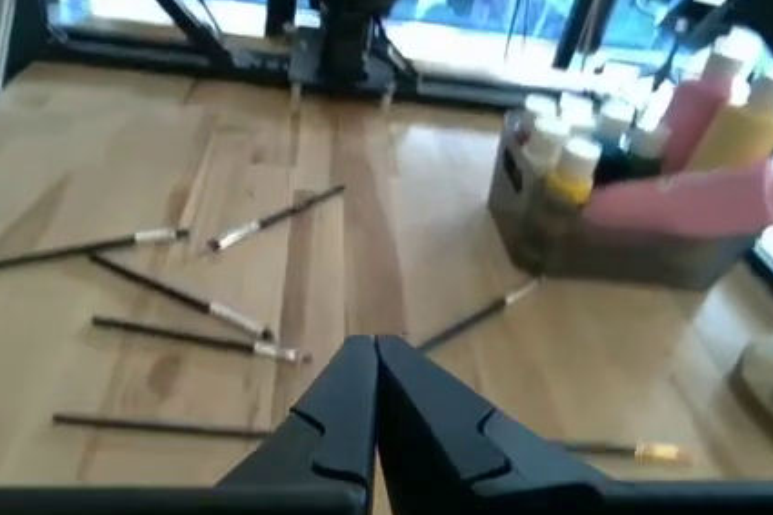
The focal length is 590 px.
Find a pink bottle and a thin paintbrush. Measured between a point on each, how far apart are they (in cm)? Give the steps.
Pink bottle: pixel (701, 97), depth ≈ 44.6 cm
Thin paintbrush: pixel (255, 226), depth ≈ 47.4 cm
Difference across the image ≈ 35.6 cm
Depth difference = 47.4 - 44.6 = 2.8 cm
Straight-line distance = √(difference across the image² + depth difference²) = √(35.6² + 2.8²) = 35.7 cm
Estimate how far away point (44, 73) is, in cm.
65.2
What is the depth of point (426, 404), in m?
0.077
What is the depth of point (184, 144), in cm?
56.8
